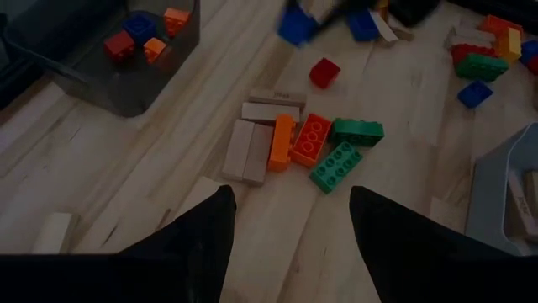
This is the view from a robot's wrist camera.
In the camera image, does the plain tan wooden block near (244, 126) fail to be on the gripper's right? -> yes
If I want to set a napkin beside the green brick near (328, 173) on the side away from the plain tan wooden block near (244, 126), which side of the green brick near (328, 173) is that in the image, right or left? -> right
